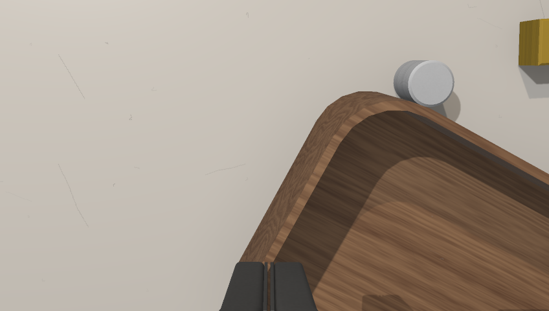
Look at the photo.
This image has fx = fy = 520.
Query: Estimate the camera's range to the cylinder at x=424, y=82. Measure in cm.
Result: 26.8 cm
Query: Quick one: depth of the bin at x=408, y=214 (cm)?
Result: 31.3 cm
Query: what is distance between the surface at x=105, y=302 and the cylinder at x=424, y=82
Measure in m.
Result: 0.231 m
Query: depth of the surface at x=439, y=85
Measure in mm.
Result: 268 mm
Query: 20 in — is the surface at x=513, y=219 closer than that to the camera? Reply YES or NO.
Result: YES
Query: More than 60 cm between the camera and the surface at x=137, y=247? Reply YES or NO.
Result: NO
